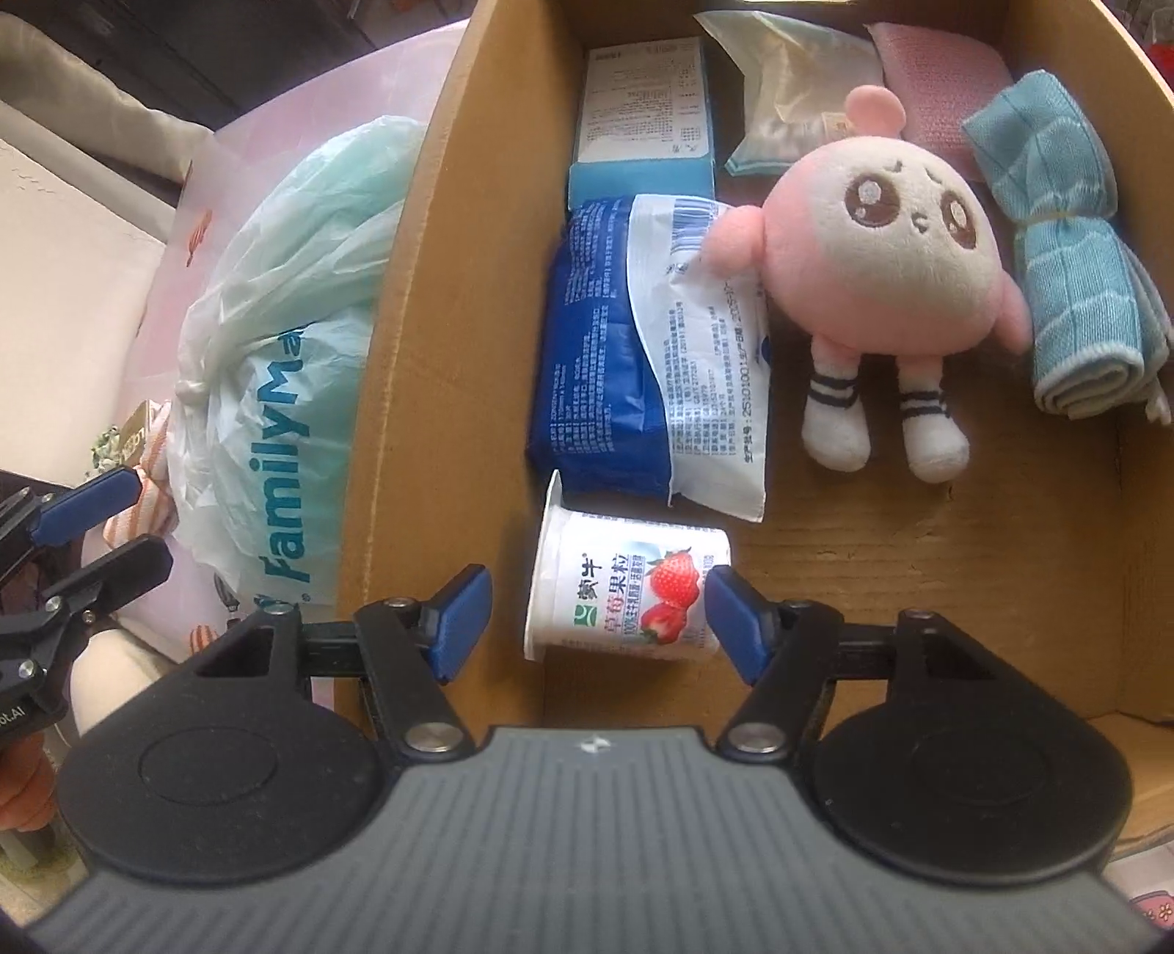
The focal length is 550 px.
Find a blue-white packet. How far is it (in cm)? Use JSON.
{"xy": [645, 346], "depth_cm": 19.1}
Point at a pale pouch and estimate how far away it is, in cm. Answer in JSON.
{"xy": [800, 87], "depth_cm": 20.8}
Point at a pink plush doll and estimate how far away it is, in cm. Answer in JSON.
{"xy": [880, 265], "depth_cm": 15.3}
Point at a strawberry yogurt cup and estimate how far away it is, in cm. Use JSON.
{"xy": [632, 594], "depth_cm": 13.5}
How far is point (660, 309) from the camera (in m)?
0.194
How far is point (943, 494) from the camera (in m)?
0.192
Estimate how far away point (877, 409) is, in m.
0.203
